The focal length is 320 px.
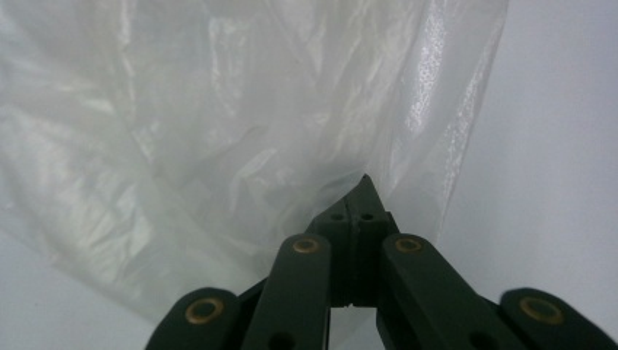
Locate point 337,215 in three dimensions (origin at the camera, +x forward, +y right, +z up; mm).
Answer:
(85, 8, -11)

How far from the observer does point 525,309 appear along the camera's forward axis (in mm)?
55

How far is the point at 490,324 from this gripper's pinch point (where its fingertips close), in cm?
6.9

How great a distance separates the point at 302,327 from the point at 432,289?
25 mm

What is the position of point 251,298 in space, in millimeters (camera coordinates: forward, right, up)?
(66, -12, -26)

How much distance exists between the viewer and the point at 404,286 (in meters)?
0.059

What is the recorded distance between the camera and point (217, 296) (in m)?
0.060

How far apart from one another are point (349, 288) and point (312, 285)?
0.023 meters

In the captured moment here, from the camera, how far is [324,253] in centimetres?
7.0

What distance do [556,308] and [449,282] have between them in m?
0.018

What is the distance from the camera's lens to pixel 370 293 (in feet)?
0.261

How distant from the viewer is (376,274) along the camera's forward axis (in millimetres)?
79

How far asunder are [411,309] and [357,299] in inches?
0.99

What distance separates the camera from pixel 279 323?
2.01 inches

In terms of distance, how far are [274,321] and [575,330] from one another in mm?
48

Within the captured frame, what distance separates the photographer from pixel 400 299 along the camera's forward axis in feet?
0.199

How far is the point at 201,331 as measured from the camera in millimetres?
52

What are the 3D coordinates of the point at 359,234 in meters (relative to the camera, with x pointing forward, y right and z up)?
(0.079, 0.012, -0.015)
